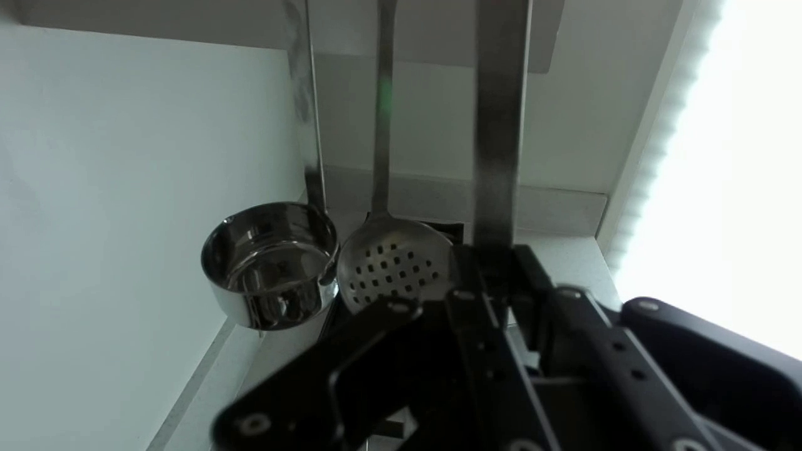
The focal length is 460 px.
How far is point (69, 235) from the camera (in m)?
0.343
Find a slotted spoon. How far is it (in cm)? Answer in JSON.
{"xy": [395, 263], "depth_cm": 26.9}
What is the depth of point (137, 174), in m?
0.416
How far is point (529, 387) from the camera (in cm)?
8.4
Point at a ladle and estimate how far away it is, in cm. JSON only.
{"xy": [269, 266], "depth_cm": 26.5}
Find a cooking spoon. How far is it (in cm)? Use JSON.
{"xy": [499, 126], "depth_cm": 13.4}
